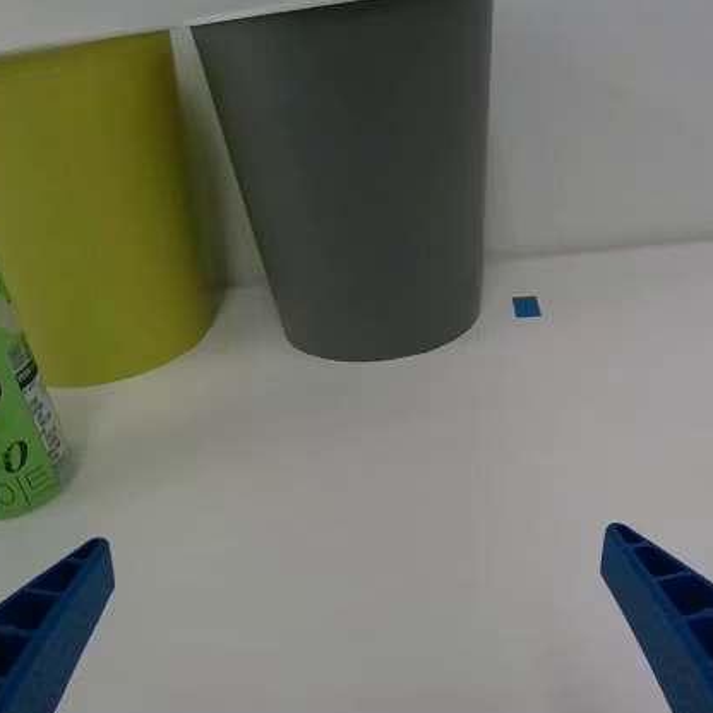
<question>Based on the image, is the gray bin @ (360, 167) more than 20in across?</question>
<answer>no</answer>
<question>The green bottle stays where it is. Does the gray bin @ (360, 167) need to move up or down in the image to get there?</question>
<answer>down</answer>
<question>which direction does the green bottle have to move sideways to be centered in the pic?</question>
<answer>right</answer>
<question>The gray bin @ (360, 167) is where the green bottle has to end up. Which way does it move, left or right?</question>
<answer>right</answer>
